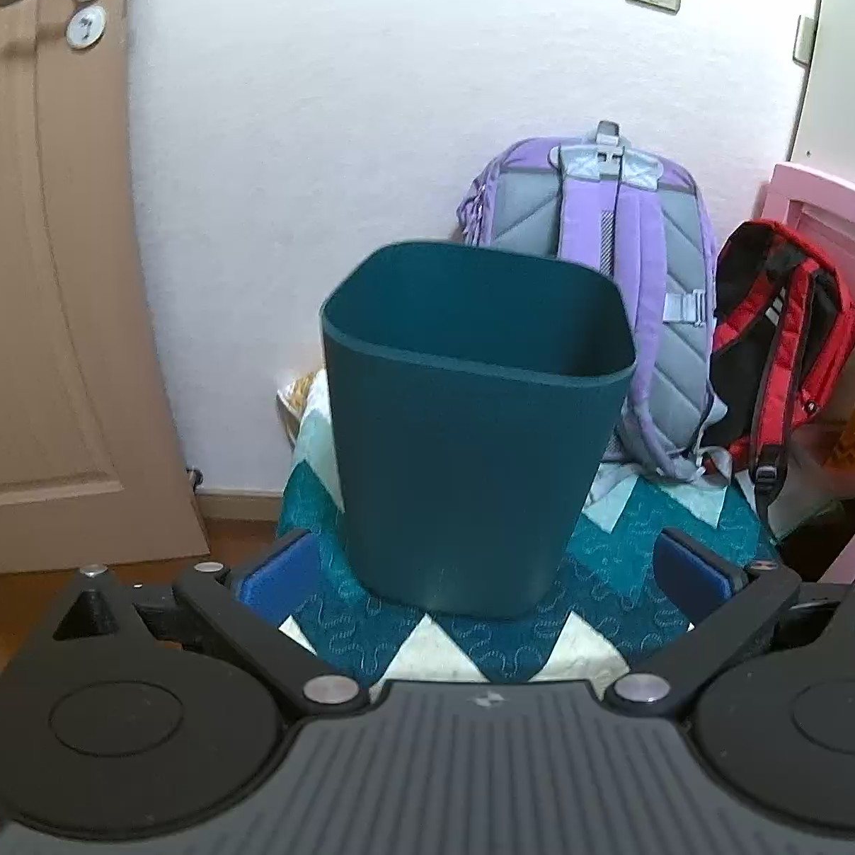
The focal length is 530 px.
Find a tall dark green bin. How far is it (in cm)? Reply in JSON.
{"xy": [479, 371], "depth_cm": 30.6}
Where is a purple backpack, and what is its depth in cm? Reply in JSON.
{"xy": [605, 204], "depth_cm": 60.5}
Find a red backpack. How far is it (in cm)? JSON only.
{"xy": [785, 313], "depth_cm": 61.9}
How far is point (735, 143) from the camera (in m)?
0.678
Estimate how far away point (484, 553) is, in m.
0.413
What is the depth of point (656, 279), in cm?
60.3
